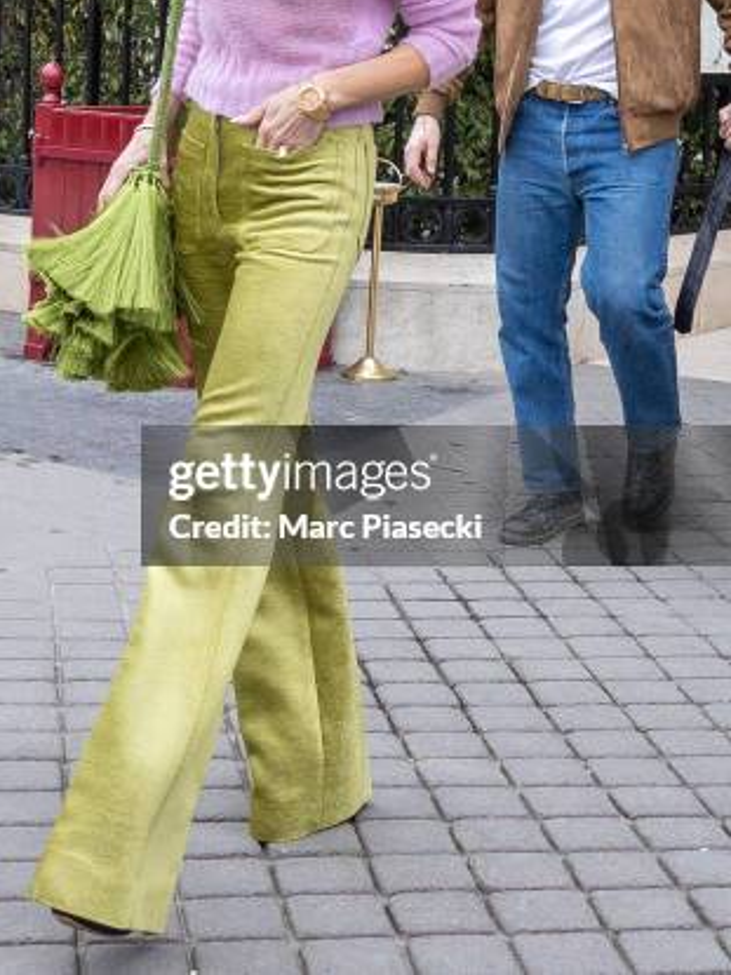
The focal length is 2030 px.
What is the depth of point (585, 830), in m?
3.49
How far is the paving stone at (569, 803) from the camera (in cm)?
364.6
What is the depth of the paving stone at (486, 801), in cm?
362.9
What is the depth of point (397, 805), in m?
3.60
